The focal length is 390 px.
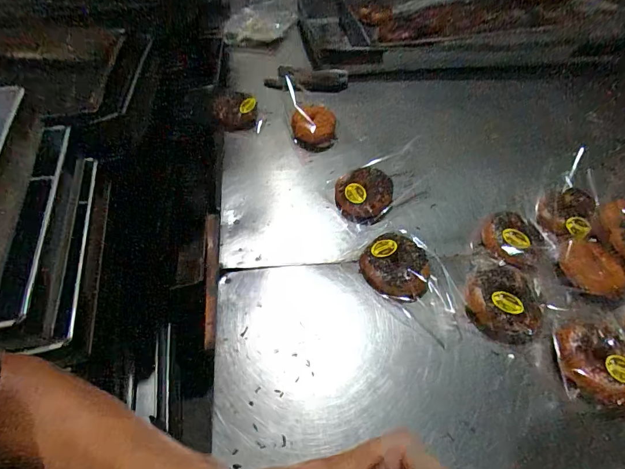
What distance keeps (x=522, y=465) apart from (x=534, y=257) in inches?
11.10

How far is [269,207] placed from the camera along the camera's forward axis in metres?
0.659

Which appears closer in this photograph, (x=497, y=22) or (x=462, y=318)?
(x=462, y=318)

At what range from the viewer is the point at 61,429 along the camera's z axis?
0.831 ft

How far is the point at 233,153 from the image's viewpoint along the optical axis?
756mm

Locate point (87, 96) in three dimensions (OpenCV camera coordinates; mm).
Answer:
(-331, -202, 575)

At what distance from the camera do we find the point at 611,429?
44.5 centimetres

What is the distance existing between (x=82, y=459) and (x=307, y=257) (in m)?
0.404

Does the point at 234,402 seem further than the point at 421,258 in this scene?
No

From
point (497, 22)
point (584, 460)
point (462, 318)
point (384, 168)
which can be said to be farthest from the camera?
point (497, 22)

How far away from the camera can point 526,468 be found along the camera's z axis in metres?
0.418

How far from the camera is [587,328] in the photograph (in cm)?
49.3

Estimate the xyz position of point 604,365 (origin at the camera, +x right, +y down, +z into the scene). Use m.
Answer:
(0.346, 0.156, 0.456)

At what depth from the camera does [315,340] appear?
512mm

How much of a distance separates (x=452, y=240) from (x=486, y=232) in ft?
0.176

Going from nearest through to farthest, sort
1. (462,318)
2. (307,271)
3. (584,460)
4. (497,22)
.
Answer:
1. (584,460)
2. (462,318)
3. (307,271)
4. (497,22)

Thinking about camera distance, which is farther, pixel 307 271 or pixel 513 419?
pixel 307 271

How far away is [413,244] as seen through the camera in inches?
22.91

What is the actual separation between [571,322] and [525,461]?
7.36 inches

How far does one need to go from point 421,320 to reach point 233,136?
49.4cm

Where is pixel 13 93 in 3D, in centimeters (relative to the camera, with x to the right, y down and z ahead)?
(-43.1, -20.3, 56.4)

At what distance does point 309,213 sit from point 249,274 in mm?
154

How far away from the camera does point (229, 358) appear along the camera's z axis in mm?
492
